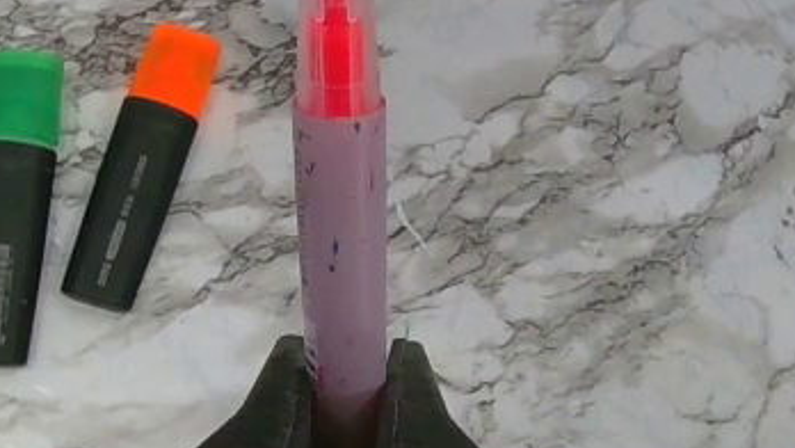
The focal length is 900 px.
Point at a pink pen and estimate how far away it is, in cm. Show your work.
Pixel: (339, 142)
Edge pixels: (299, 218), (385, 217)
Size in pixels = sqrt((385 - 299)**2 + (218 - 217)**2) = 86 px
Physical size ~ 1.0 cm
Distance from the camera = focal length * physical size / size in pixels = 900 * 1.0 / 86 = 10.5 cm
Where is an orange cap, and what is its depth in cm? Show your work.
Pixel: (177, 65)
Edge pixels: (143, 56), (212, 80)
Size in pixels = sqrt((212 - 143)**2 + (80 - 56)**2) = 73 px
Physical size ~ 2.6 cm
Distance from the camera = focal length * physical size / size in pixels = 900 * 2.6 / 73 = 32.1 cm
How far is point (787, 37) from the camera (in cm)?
45.2
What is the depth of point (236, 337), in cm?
32.0
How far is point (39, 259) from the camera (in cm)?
29.7
